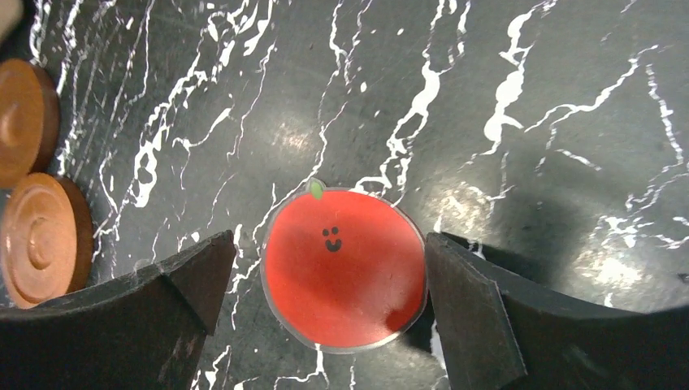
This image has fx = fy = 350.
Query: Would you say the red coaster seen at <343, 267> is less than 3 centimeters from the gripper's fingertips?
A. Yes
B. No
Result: A
